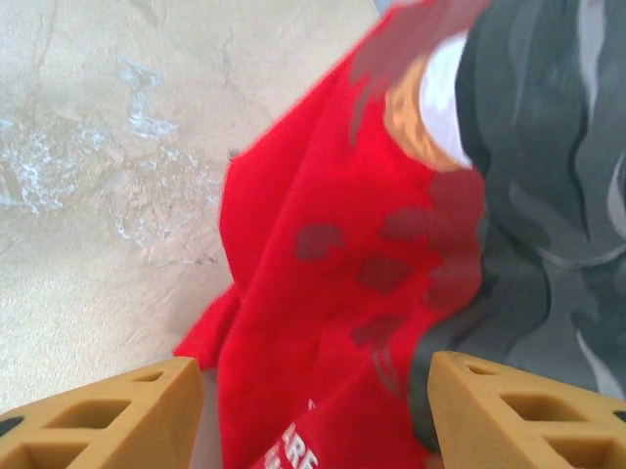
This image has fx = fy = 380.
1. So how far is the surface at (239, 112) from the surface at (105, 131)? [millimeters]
About 106mm, straight-line.
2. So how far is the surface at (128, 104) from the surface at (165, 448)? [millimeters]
About 233mm, straight-line.
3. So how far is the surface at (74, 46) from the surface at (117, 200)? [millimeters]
About 105mm, straight-line.
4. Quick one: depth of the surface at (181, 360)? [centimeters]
Its depth is about 9cm.
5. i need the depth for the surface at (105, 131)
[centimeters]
The depth is 23cm.
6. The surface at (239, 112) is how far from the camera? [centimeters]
Roughly 31cm.
